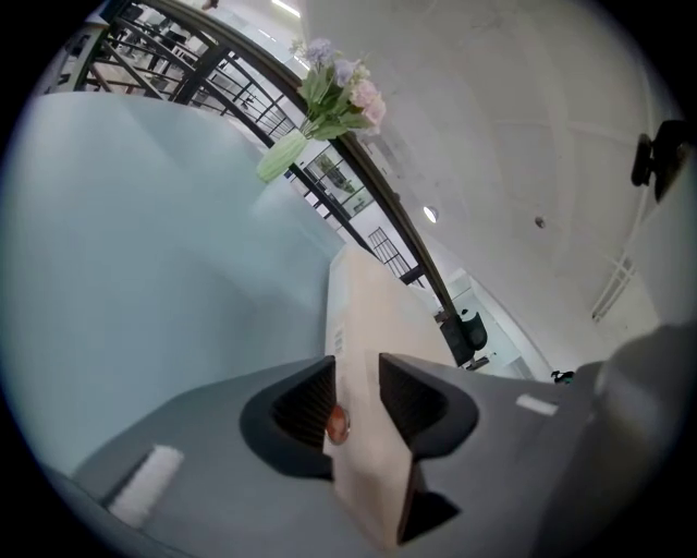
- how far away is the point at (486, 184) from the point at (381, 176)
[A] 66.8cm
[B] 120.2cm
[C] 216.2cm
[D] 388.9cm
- [D] 388.9cm
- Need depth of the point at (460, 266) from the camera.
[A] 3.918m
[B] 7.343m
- [A] 3.918m
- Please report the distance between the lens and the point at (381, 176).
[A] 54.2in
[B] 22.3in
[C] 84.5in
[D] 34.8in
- [B] 22.3in
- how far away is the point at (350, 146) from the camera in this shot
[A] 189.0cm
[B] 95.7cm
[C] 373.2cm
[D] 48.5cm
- [D] 48.5cm
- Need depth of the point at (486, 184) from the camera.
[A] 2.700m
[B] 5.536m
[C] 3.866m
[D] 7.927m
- [A] 2.700m
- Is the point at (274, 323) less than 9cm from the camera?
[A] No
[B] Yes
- [A] No
